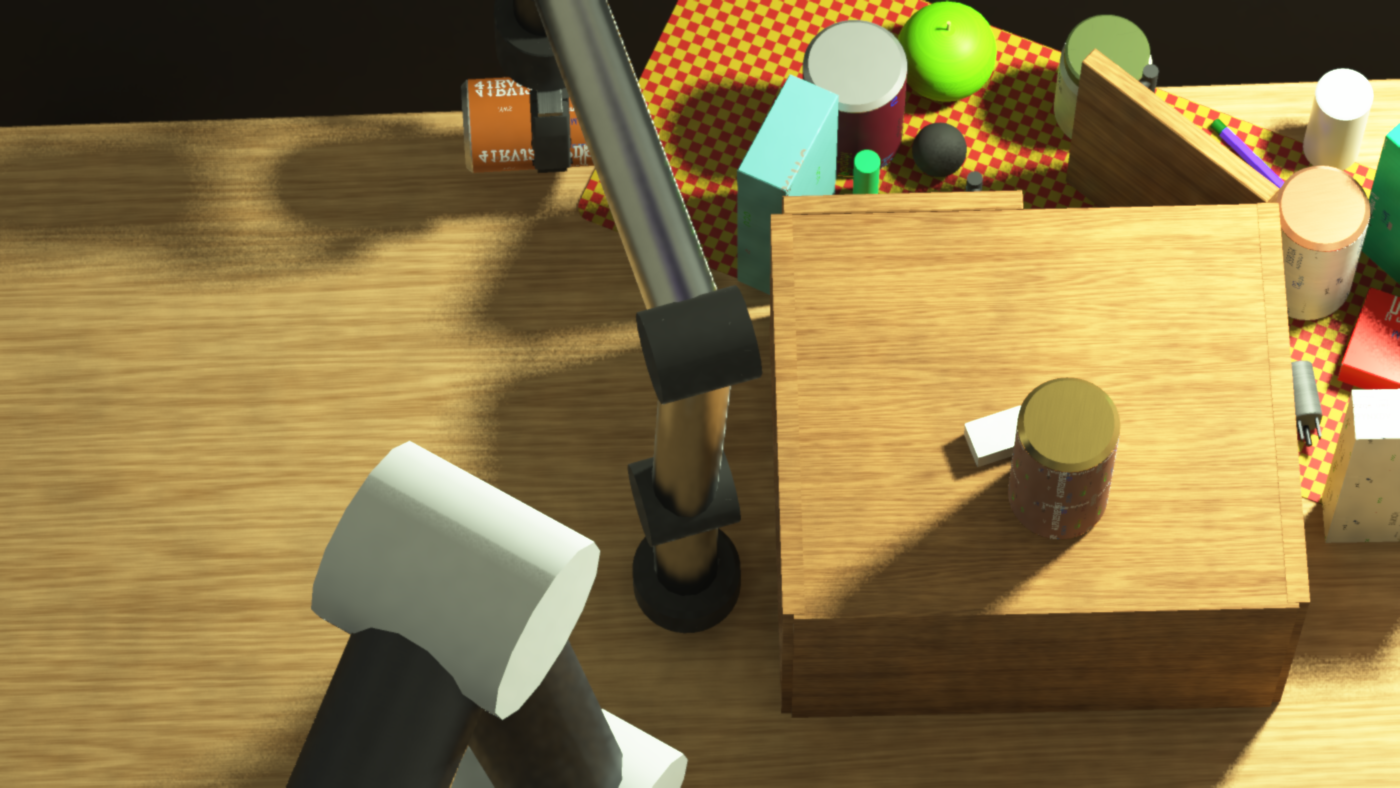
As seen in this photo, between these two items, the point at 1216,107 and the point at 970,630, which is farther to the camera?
the point at 1216,107

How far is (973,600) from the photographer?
3.110 m

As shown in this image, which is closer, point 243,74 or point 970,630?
point 970,630

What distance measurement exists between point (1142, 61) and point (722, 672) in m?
0.530

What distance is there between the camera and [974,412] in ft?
10.382

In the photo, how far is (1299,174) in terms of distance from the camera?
130.23 inches

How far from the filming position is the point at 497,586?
2.484 m

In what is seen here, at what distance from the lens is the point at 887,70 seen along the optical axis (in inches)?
132.19

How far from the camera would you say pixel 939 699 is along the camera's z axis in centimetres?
325.0

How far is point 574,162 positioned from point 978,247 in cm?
32.2

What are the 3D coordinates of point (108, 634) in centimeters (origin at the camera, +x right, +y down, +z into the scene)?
(-41.2, 16.8, 330.9)

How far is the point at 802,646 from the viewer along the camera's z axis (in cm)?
315.2

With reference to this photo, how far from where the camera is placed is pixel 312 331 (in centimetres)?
340.2

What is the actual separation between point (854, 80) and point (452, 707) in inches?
37.66

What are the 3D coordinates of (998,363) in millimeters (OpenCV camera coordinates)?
(200, -20, 3179)

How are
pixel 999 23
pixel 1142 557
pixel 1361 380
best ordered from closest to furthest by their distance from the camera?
pixel 1142 557
pixel 1361 380
pixel 999 23

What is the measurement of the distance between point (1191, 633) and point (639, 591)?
39.4 centimetres
